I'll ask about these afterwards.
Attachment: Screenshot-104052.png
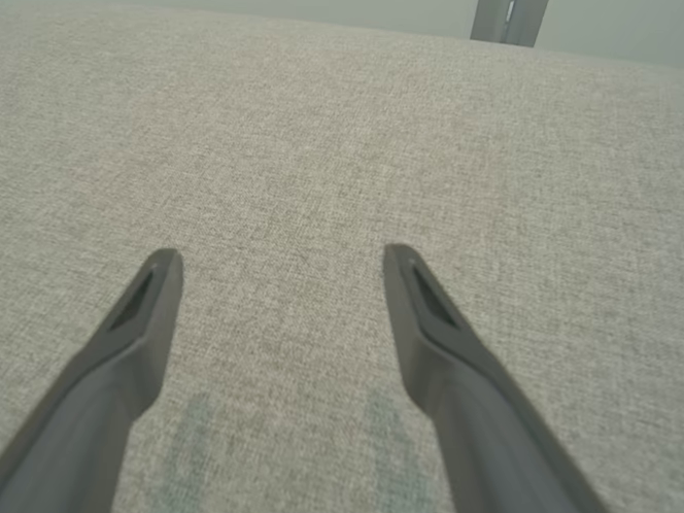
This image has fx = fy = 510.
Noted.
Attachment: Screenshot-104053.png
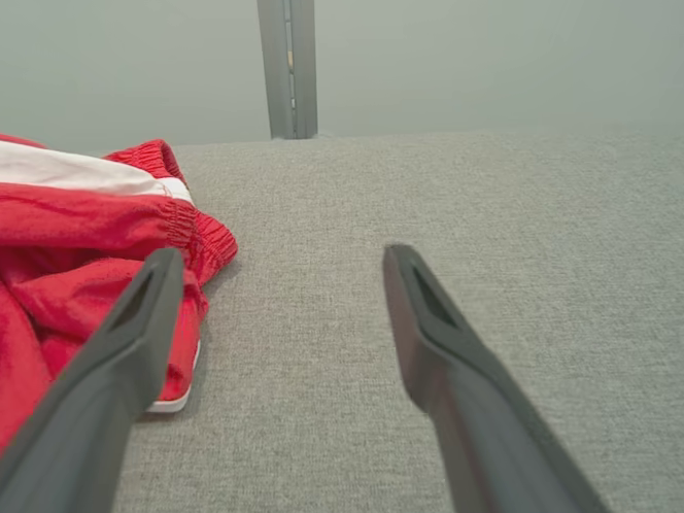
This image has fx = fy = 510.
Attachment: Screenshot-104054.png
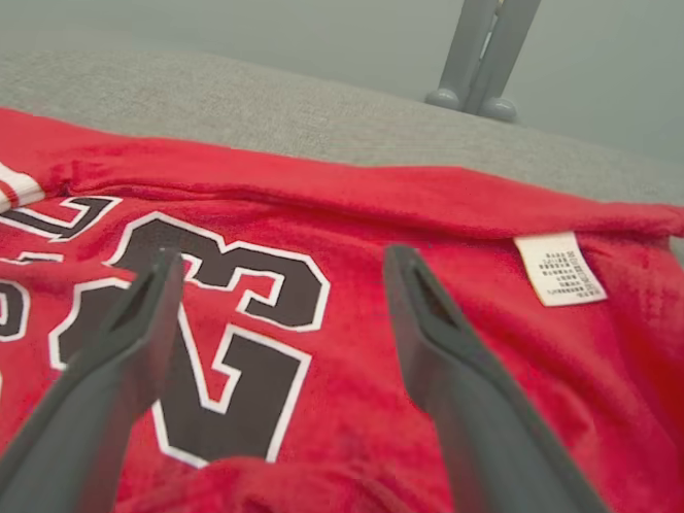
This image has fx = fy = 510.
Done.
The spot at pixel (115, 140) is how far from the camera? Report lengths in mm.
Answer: Around 219 mm
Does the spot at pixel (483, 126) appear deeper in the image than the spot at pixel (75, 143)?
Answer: Yep
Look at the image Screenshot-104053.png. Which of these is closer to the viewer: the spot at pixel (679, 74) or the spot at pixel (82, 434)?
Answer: The spot at pixel (82, 434)
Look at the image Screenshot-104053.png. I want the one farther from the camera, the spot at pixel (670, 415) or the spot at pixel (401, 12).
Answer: The spot at pixel (401, 12)
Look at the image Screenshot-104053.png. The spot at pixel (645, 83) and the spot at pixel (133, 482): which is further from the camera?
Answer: The spot at pixel (645, 83)
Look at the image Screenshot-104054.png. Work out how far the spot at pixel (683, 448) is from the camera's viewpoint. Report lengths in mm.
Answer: Around 172 mm
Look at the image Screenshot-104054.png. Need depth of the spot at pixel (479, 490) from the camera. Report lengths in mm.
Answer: Around 70 mm
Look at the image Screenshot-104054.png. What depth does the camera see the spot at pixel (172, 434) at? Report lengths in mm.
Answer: Around 147 mm
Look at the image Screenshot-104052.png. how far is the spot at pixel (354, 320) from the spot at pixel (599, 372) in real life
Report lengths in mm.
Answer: Around 66 mm
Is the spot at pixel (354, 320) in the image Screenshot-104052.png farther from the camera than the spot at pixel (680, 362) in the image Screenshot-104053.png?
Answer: Nope
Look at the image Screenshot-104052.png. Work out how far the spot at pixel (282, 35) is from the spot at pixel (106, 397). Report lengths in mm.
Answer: Around 298 mm
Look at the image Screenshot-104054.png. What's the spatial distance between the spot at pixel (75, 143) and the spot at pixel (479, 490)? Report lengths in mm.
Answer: Around 209 mm
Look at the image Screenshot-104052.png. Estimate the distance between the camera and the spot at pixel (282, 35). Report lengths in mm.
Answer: Around 321 mm
